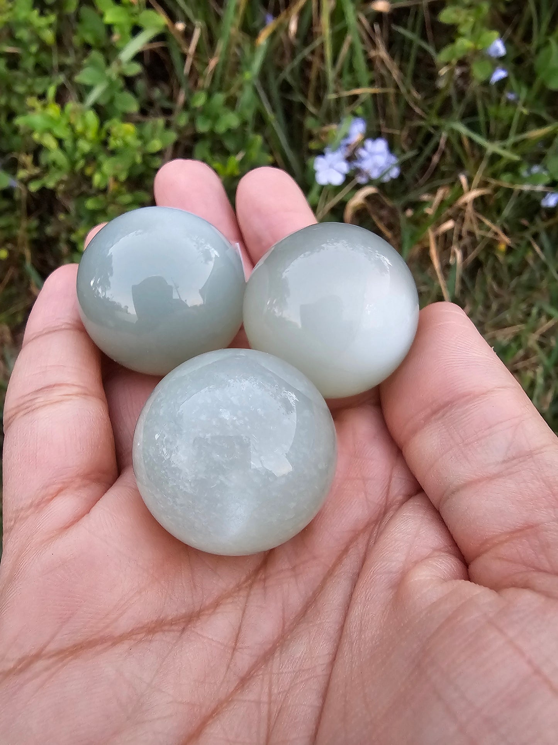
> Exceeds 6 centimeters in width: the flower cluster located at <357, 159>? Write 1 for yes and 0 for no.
0
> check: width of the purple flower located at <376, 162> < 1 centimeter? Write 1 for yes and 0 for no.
0
